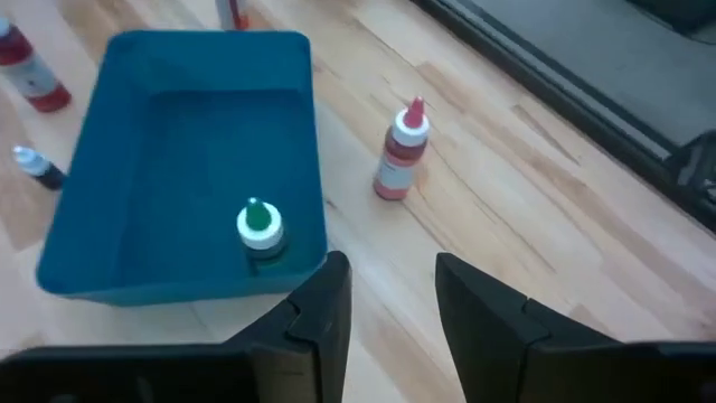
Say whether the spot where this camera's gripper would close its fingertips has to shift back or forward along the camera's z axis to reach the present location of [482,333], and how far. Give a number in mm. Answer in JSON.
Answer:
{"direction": "back", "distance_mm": 35}

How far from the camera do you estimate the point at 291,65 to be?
15.44 inches

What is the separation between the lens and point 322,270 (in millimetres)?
92

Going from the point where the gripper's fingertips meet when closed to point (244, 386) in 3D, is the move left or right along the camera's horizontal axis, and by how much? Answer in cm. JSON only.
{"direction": "left", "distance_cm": 2.2}

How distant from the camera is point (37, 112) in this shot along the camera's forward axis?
0.369 metres

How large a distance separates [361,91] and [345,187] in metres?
0.135

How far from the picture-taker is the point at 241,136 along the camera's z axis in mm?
379

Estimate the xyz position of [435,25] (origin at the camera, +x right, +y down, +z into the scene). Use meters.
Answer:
(0.107, -0.249, 0.503)

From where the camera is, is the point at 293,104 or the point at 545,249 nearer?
the point at 545,249

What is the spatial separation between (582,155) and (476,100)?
136 millimetres

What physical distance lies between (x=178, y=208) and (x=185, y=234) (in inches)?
1.10

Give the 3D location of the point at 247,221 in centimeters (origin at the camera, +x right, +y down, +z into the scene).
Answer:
(-6.8, 1.0, 22.1)

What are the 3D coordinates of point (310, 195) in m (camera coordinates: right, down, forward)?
(-0.047, -0.008, 0.351)

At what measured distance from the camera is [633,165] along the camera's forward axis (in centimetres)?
40.8

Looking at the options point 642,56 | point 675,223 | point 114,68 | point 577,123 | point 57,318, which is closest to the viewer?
point 57,318

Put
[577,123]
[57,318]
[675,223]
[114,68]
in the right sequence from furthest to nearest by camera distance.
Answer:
[577,123]
[675,223]
[114,68]
[57,318]

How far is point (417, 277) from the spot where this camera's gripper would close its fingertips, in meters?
0.224

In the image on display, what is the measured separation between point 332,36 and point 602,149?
358 mm

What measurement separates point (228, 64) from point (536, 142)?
13.86 inches

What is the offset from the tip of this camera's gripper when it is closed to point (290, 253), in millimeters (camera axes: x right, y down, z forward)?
(-71, 25, 211)

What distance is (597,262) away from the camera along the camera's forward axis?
0.348 metres

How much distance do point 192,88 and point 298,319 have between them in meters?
0.405

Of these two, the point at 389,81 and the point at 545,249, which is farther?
the point at 389,81

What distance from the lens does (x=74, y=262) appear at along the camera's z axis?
255 millimetres

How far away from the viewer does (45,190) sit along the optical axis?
1.078 feet

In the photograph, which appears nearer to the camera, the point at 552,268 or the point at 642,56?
the point at 552,268

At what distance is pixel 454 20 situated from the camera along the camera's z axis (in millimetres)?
490
